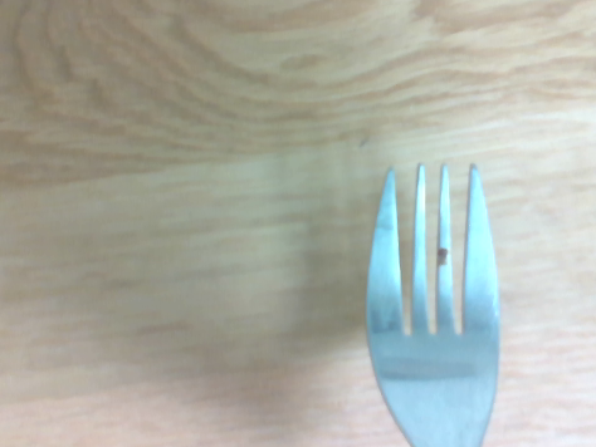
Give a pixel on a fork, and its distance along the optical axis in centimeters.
(435, 377), 14.3cm
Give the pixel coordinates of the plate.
can't see any plate
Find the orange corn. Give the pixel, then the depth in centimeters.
can't see any orange corn
